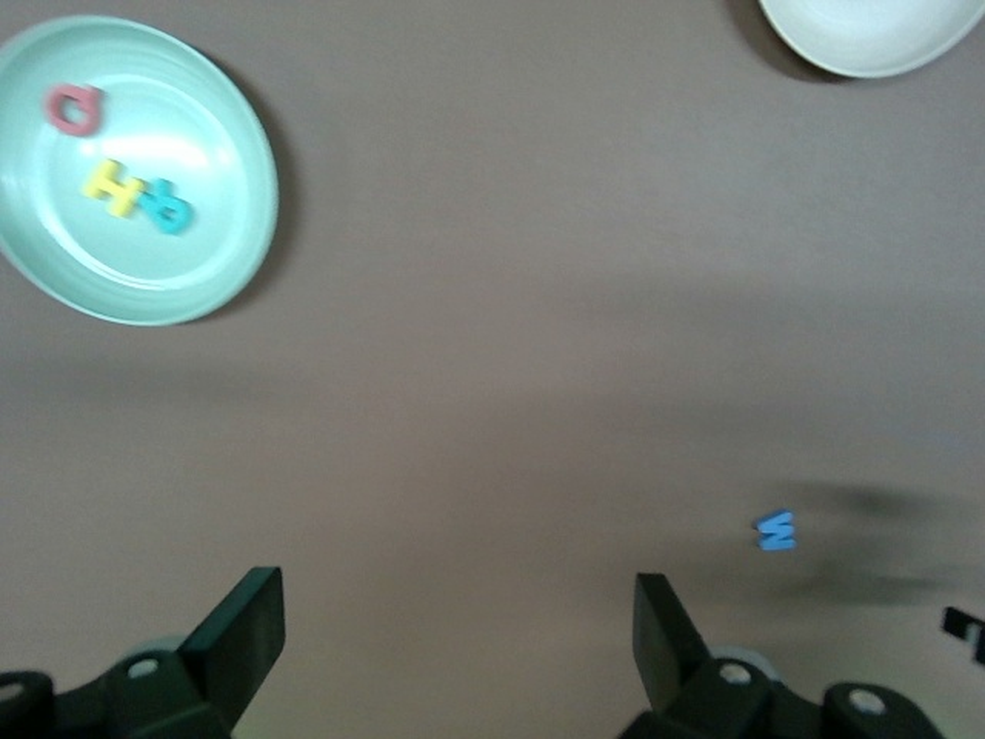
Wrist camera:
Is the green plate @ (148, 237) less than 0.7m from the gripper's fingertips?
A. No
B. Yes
B
